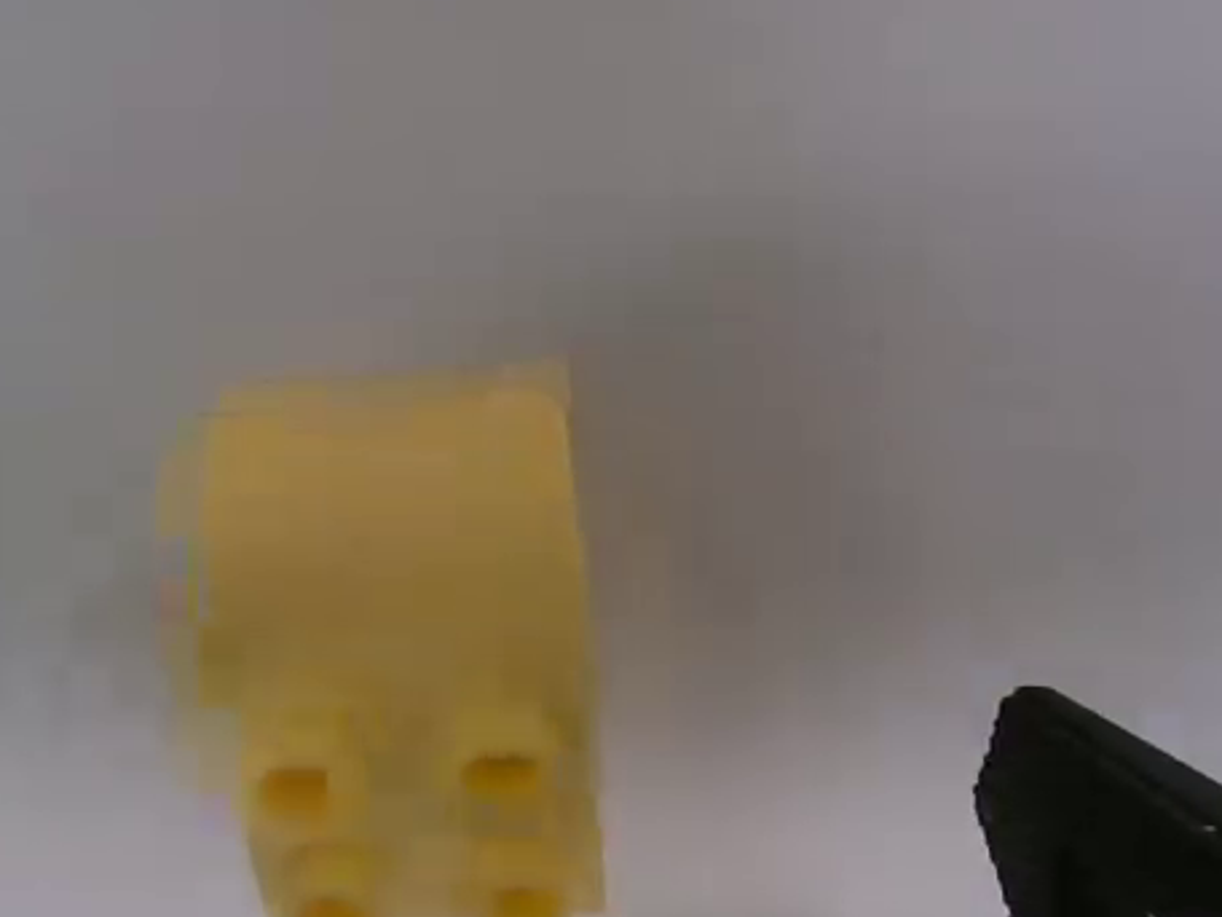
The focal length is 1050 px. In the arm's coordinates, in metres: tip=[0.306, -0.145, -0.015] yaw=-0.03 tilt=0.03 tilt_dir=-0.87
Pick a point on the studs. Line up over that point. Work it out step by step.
Studs: at (507, 770)
Spot straight below the gripper: (483, 754)
Gap right in the picture ≈ 0.002 m
Gap up in the picture ≈ 0.003 m
Picture right, in the arm's axes = (cos(yaw), sin(yaw)) = (cos(-0.03), sin(-0.03)) = (1.000, -0.030)
Picture up, in the arm's axes = (-sin(yaw), cos(yaw)) = (0.030, 1.000)
Move = gap right × picture right + gap up × picture up = 0.002 × (1.000, -0.030) + 0.003 × (0.030, 1.000) = (0.002, 0.003) m
Goal = tip + move = (0.306, -0.145) + (0.002, 0.003) = (0.308, -0.142) m
Length of the move = √(0.002² + 0.003²) = 0.004 m
Lined up already (within 0.02 m)? 0.004 < 0.02, so yes
